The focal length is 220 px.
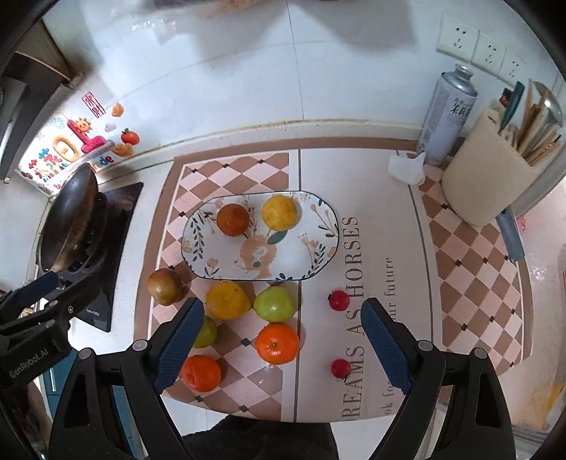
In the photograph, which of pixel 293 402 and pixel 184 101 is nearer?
pixel 293 402

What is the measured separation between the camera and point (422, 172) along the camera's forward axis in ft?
1.128

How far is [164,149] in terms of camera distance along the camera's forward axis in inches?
18.90

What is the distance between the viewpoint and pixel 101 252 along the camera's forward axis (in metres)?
0.423

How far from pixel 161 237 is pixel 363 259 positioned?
0.406 meters

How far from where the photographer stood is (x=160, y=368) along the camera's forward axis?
0.062 meters

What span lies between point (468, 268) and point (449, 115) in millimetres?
291

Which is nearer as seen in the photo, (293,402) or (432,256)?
(293,402)

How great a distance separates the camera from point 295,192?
0.378m

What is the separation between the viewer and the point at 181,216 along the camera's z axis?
1.424 ft

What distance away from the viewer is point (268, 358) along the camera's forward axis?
0.273 meters

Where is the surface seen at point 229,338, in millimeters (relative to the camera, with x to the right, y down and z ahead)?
(-85, 162, 327)

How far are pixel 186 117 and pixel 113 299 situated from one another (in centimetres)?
45.4

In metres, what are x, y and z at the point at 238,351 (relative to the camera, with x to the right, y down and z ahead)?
(-0.069, 0.179, 0.317)

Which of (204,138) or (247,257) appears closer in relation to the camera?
(247,257)

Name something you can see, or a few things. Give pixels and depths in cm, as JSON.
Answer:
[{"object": "dark orange fruit", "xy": [232, 219], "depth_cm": 34.3}, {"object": "patterned oval plate", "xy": [304, 247], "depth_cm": 35.9}, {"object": "brownish fruit", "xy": [165, 287], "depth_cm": 32.1}, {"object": "crumpled tissue", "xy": [407, 168], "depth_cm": 38.3}, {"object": "spray can", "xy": [446, 113], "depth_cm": 26.4}, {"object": "yellow fruit", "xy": [279, 211], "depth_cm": 33.6}]

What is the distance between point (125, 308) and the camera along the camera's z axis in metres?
0.373

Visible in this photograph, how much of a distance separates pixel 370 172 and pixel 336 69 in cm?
21.9
